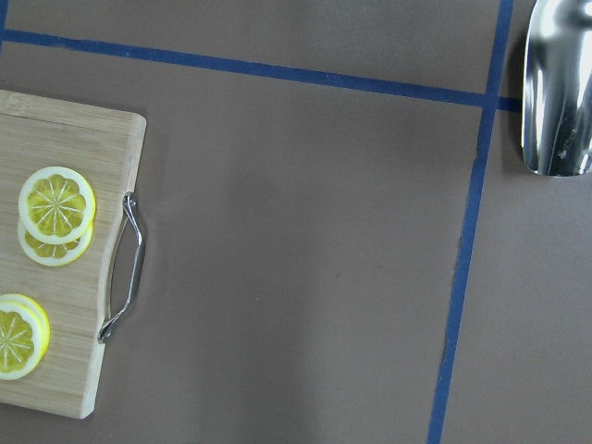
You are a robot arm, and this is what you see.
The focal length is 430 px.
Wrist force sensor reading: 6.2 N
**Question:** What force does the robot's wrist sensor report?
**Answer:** 6.2 N

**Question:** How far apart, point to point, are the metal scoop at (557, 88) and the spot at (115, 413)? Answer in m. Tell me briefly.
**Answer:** Somewhere around 0.427 m.

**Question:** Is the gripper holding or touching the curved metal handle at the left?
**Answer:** No, nothing is holding or touching that handle.

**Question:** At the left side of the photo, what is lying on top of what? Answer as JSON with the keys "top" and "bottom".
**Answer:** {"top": "lemon slices", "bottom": "wooden board"}

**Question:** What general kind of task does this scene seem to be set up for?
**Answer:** Food preparation

